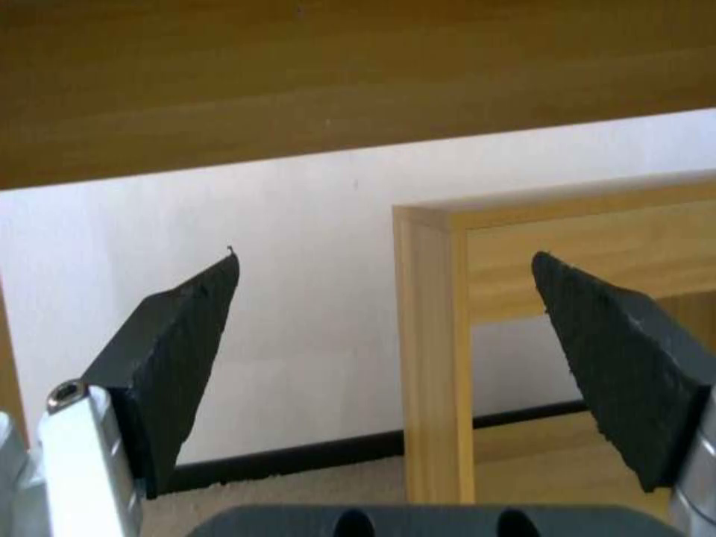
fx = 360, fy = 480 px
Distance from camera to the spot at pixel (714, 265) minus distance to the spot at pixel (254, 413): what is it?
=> -50 centimeters, approximately.
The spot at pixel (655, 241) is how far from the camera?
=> The camera is 38 centimeters from the spot at pixel (655, 241).
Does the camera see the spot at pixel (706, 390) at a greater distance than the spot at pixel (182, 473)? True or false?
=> False.
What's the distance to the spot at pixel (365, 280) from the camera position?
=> The camera is 87 centimeters from the spot at pixel (365, 280).
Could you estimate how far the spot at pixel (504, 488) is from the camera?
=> 65 centimeters, roughly.
